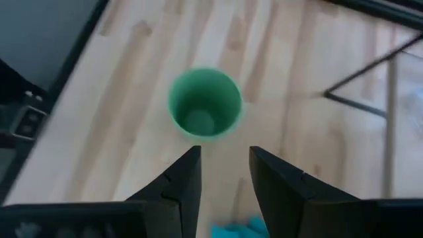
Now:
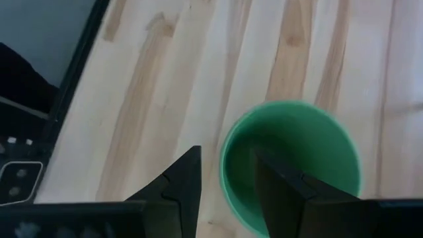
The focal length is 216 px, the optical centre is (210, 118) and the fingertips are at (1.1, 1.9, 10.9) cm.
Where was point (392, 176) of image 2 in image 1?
[292, 139]
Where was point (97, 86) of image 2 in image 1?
[91, 67]
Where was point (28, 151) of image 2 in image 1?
[37, 103]
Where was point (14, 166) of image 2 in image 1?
[30, 111]
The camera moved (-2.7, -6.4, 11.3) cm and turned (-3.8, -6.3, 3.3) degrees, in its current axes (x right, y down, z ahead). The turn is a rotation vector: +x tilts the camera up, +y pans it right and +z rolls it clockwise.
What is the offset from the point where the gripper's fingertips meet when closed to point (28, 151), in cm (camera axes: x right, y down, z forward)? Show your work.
Match in image 1: (37, 103)
Lens distortion: small
Without the rotation = (37, 103) rotated by (3.8, 6.3, -3.3) degrees = (71, 99)
Disparity in y = 99 - 151 = -52 px
Pixels from centre = 99 - 118 = -19 px
Depth = (focal length * move down - pixels from centre * move ahead) / disparity = (216 * (-6.4) - (-19) * 11.3) / (-52) = (-1382.4 - (-214.7)) / (-52) = -1167.7 / (-52) = 22.5 cm
Right of the camera ≈ -19.3 cm
Down from the camera ≈ 3.5 cm
Offset = (right, down, depth) - fingertips = (-19.3, 3.5, 22.5) - (1.1, 1.9, 10.9) = (-20.4, 1.6, 11.6) cm
Between the fingers? no
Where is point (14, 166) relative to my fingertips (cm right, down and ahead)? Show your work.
Match in image 1: (30, 111)
Lens distortion: small
Without the rotation = (30, 111) rotated by (3.8, 6.3, -3.3) degrees = (66, 107)
Disparity in y = 107 - 166 = -59 px
Pixels from centre = 107 - 118 = -11 px
Depth = (focal length * move down - pixels from centre * move ahead) / disparity = (216 * (-6.4) - (-11) * 11.3) / (-59) = (-1382.4 - (-124.3)) / (-59) = -1258.1 / (-59) = 21.3 cm
Right of the camera ≈ -19.5 cm
Down from the camera ≈ 4.8 cm
Offset = (right, down, depth) - fingertips = (-19.5, 4.8, 21.3) - (1.1, 1.9, 10.9) = (-20.6, 2.9, 10.4) cm
Between the fingers? no
